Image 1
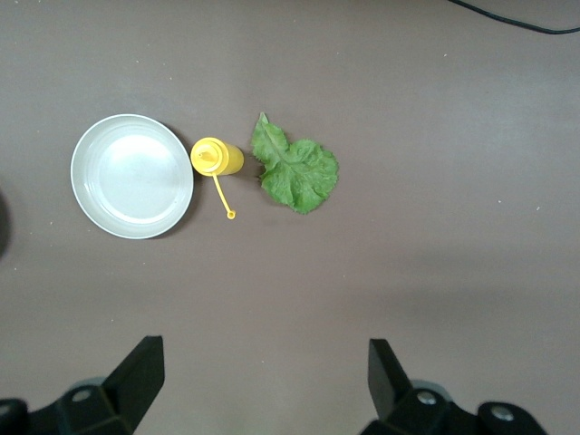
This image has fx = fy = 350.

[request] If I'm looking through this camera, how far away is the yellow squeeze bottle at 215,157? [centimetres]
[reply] approximately 42.7 centimetres
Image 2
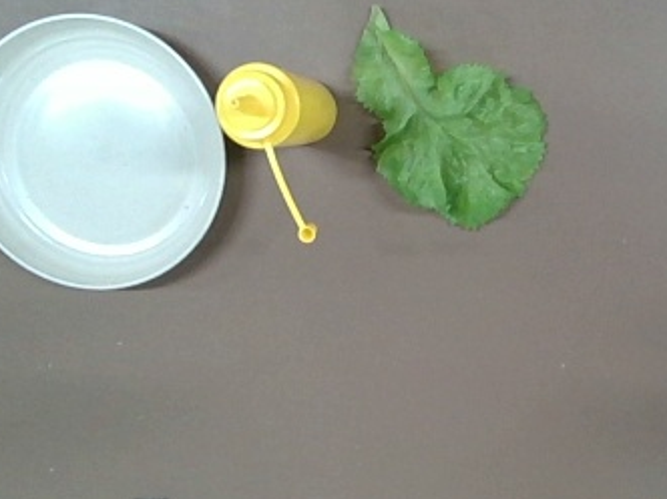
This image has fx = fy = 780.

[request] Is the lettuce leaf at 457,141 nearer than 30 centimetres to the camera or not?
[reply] no
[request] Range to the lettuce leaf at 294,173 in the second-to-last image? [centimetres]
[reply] approximately 56.1 centimetres
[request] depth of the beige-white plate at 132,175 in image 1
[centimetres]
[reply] approximately 57.5 centimetres
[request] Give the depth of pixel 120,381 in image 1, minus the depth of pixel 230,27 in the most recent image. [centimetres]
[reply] -46.9 centimetres
